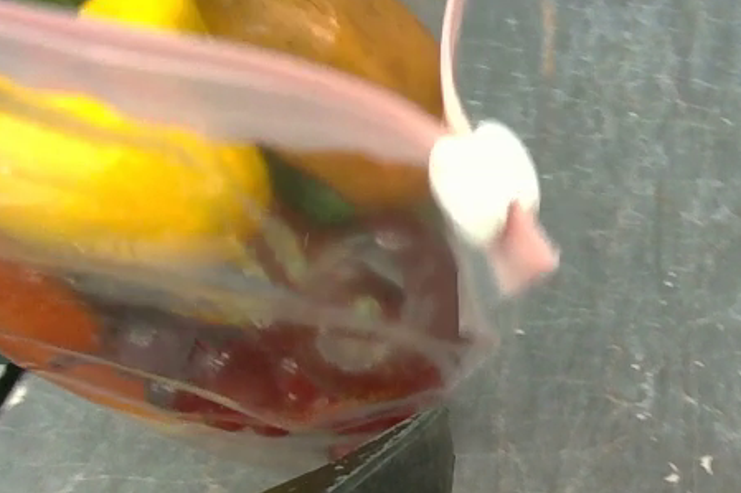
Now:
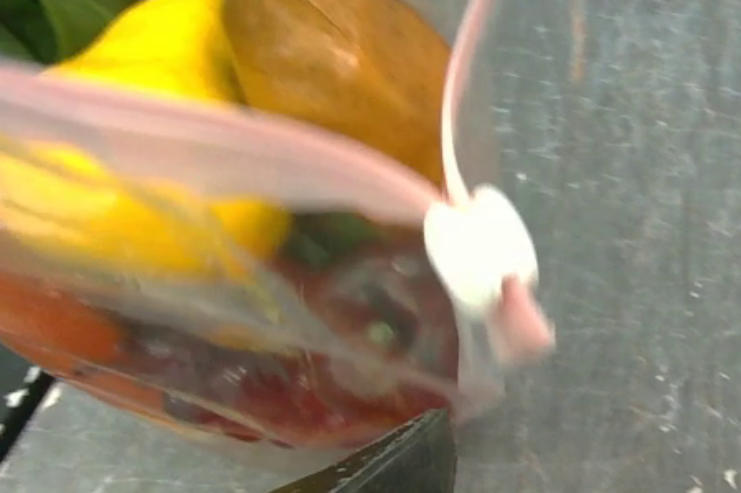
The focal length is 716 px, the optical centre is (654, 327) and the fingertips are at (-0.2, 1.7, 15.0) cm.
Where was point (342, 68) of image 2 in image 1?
[320, 44]
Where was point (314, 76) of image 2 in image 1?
[293, 50]
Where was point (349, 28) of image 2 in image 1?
[325, 4]
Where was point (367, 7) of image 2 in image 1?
out of view
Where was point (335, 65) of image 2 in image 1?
[313, 41]
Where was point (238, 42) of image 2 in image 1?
[213, 20]
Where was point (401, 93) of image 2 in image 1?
[380, 67]
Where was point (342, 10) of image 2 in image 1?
out of view
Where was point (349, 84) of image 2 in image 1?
[328, 58]
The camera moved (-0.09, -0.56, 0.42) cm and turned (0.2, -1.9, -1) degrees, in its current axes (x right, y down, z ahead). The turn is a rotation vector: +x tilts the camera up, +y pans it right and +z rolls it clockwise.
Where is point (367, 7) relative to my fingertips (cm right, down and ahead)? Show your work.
Match in image 1: out of view, so can't triangulate
Estimated depth ≈ 17.8 cm
Right of the camera = (x - centre x) * depth / focal length = (367 - 654) * 17.8 / 716 = -7.1 cm
Down from the camera = (y - centre y) * depth / focal length = (7 - 327) * 17.8 / 716 = -8.0 cm
From the fingertips = (right, down, depth) - fingertips = (-7.1, -8.0, 17.8) - (-0.2, 1.7, 15.0) = (-6.9, -9.7, 2.8) cm
Would the fingertips close on that exact spot? no
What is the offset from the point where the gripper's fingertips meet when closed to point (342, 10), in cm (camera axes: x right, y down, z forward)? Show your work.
Match in image 1: out of view, so can't triangulate
Estimated depth ≈ 17.4 cm
Right of the camera ≈ -7.7 cm
Down from the camera ≈ -7.8 cm
From the fingertips = (right, down, depth) - fingertips = (-7.7, -7.8, 17.4) - (-0.2, 1.7, 15.0) = (-7.5, -9.5, 2.4) cm
Would the fingertips close on that exact spot? no
